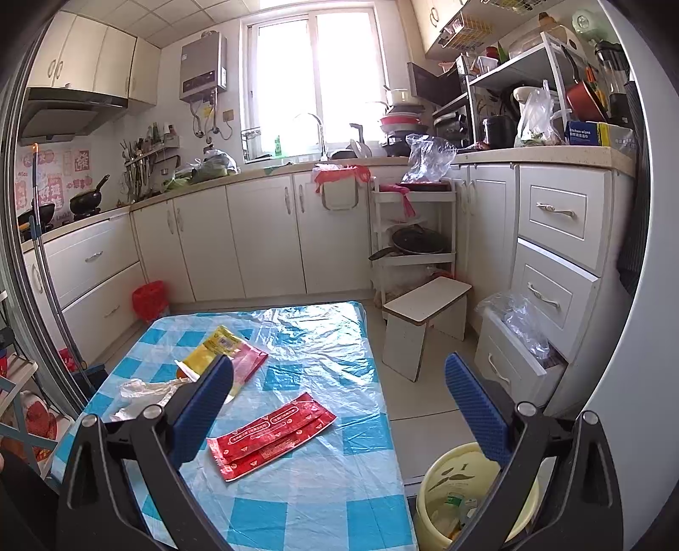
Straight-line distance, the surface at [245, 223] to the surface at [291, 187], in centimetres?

31 centimetres.

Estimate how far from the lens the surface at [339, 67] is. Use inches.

57 inches.

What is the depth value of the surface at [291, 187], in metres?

1.22 metres.

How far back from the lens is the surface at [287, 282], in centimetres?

143 centimetres.

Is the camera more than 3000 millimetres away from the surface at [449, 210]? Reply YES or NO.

NO.

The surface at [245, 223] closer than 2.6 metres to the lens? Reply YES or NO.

YES.

